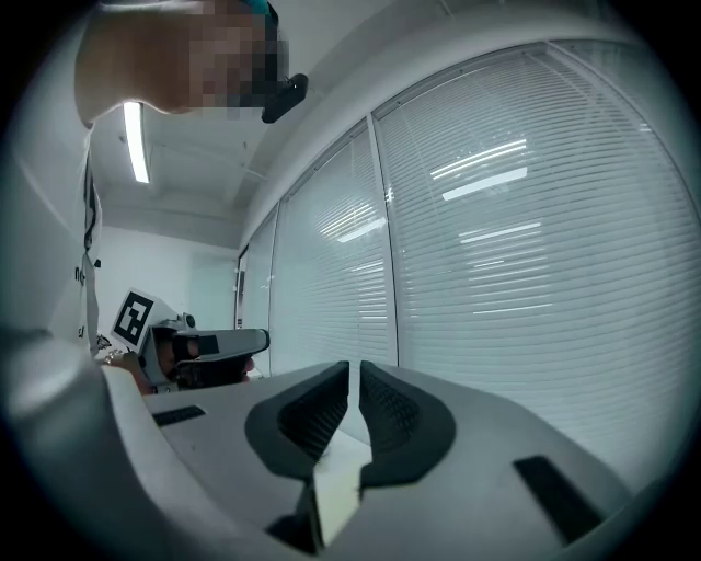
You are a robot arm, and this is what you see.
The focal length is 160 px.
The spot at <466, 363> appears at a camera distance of 34.4cm.
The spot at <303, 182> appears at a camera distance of 113.7cm.
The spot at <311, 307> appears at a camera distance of 81.7cm.
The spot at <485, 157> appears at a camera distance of 33.7cm.
